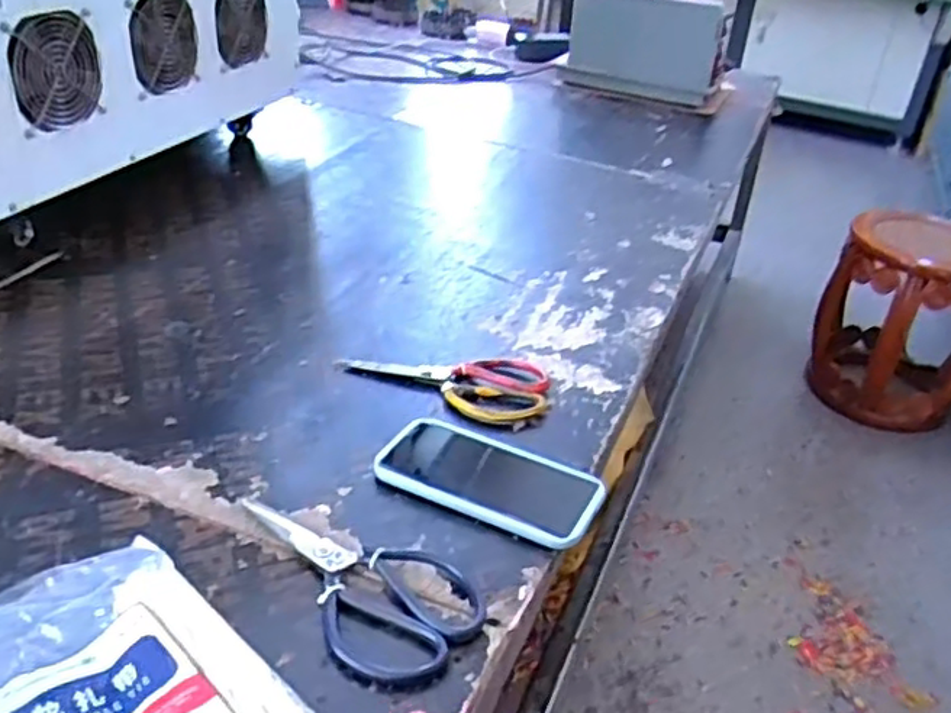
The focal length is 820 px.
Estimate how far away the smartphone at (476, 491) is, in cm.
63.6
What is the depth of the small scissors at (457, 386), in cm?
76.1
